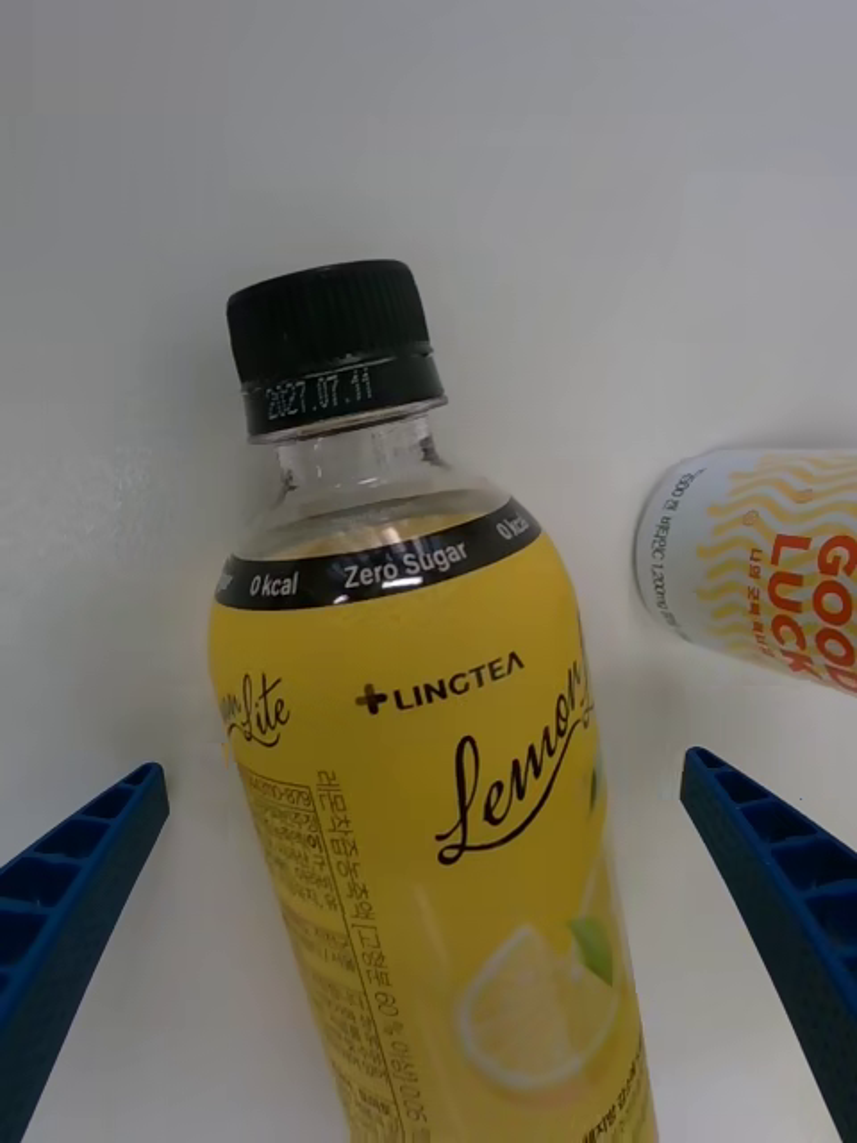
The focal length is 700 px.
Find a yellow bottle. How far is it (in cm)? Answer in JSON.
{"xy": [429, 788], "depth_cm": 9.6}
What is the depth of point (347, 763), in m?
0.095
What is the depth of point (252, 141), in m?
0.132
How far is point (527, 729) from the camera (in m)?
0.100
